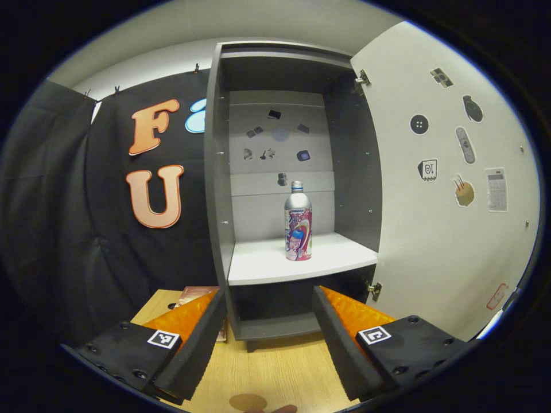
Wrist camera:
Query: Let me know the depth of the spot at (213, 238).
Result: Roughly 30.6 centimetres
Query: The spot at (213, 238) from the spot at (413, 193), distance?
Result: Roughly 37.2 centimetres
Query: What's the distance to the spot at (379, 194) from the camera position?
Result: Roughly 39.1 centimetres
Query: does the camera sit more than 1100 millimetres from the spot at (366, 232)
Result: No
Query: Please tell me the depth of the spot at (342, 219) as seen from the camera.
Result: Roughly 59.7 centimetres
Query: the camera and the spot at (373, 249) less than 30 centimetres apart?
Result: No
